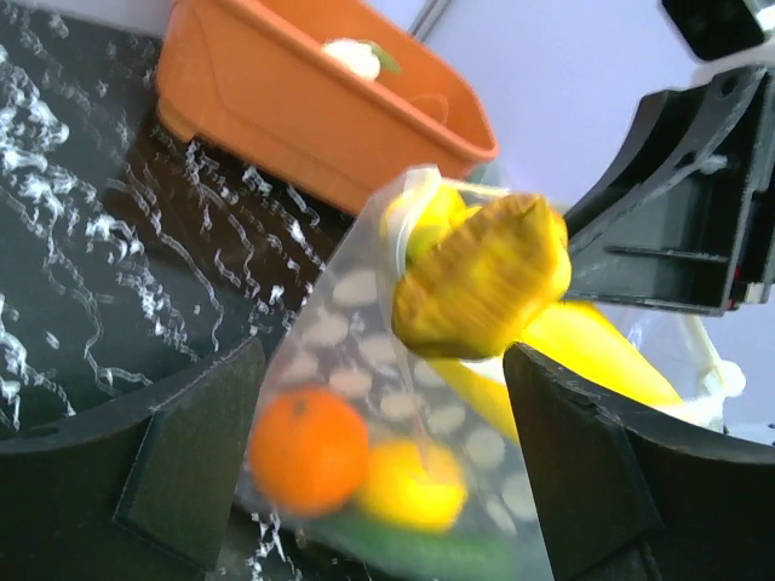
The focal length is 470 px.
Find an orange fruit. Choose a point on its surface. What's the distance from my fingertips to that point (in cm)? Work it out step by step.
Where the fingertips would meet: at (383, 356), depth ≈ 14.9 cm
Orange fruit: at (308, 447), depth ≈ 26.0 cm
Ahead = object depth − fingertip depth = 26.0 − 14.9 = 11.1 cm
Right of the fingertips ≈ -4.3 cm
Down from the fingertips ≈ 6.5 cm
Distance = √(ahead² + right² + down²) = √(11.1² + (-4.3)² + 6.5²) = 13.6 cm
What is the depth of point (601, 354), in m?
0.196
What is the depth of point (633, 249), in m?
0.199
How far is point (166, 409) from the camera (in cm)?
8.9
